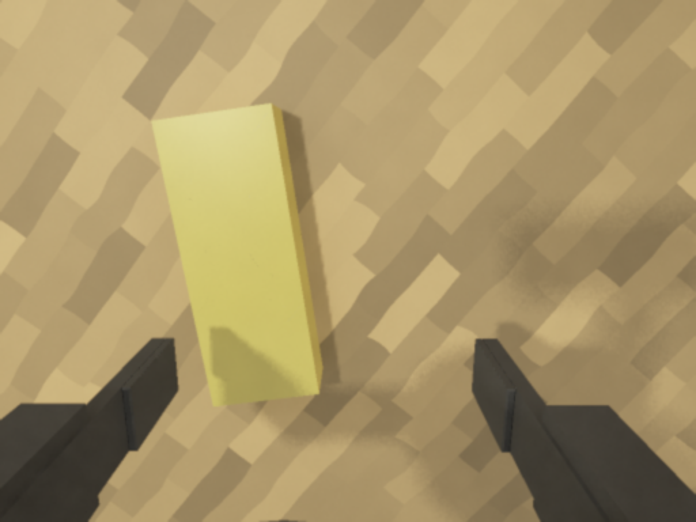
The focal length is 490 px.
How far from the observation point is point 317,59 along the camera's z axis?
193mm

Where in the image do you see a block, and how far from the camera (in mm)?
[242, 252], 185 mm

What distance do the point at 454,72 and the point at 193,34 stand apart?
0.341 feet

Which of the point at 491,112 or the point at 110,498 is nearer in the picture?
the point at 491,112

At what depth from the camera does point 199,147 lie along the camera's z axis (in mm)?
177

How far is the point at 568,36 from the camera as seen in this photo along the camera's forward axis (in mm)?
191

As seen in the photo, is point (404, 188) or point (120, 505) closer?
point (404, 188)

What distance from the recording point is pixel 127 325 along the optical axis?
219 millimetres

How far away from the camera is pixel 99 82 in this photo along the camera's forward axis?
196mm

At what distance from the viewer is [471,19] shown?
19.0 centimetres

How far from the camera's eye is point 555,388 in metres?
0.22

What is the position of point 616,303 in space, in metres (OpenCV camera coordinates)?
(0.117, 0.019, 0.214)

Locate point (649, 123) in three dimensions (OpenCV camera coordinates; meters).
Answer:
(0.122, -0.056, 0.197)

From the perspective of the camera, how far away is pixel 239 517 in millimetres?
240

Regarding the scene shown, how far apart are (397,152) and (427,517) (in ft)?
0.57

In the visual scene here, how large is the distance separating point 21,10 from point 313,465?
22.9cm

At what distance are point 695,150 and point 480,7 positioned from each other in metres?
0.10
